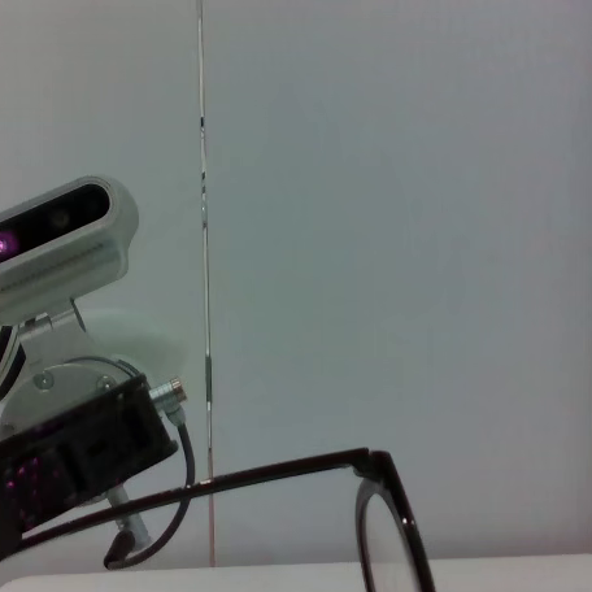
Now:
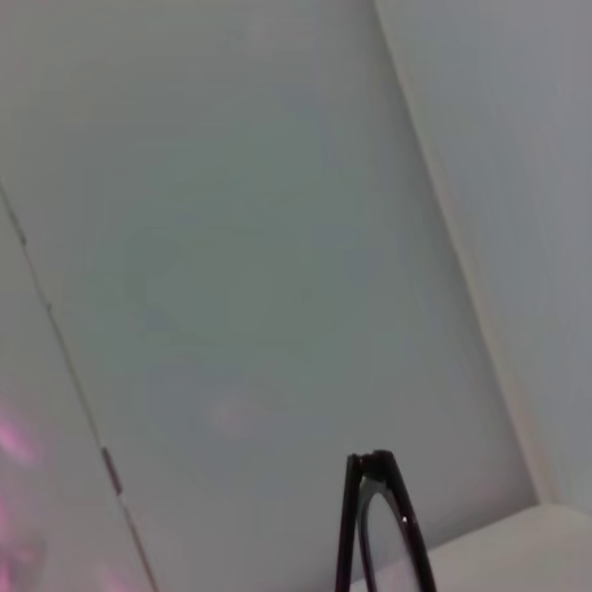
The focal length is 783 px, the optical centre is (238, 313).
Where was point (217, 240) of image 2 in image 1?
[363, 192]
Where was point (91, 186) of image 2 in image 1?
[265, 102]
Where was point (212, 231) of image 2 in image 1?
[361, 182]
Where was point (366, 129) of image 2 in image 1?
[547, 132]
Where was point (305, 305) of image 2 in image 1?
[424, 282]
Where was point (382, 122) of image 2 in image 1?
[565, 131]
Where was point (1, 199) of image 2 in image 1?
[181, 87]
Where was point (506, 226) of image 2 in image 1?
out of view
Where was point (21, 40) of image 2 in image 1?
out of view
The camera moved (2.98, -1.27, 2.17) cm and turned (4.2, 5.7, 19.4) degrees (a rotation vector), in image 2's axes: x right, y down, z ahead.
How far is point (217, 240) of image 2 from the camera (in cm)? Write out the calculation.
Match in image 1: (363, 192)
Lens distortion: small
Without the rotation = (363, 192) rotated by (-4.2, -5.7, -19.4) degrees = (248, 229)
Disparity in x = 248 - 217 = 31 px
Pixels from centre = 248 - 238 = 10 px
Depth = (focal length × move right - pixels from centre × move ahead) / disparity = (783 × 2.98 - 10 × 2.17) / 31 = (2333.34 - 21.7) / 31 = 2311.64 / 31 = 74.6 cm
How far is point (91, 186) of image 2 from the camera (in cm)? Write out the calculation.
Match in image 1: (265, 102)
Lens distortion: small
Without the rotation = (265, 102) rotated by (-4.2, -5.7, -19.4) degrees = (127, 176)
Disparity in x = 127 - 91 = 36 px
Pixels from centre = 127 - 238 = -111 px
Depth = (focal length × move right - pixels from centre × move ahead) / disparity = (783 × 2.98 - (-111) × 2.17) / 36 = (2333.34 - (-240.87)) / 36 = 2574.21 / 36 = 71.5 cm
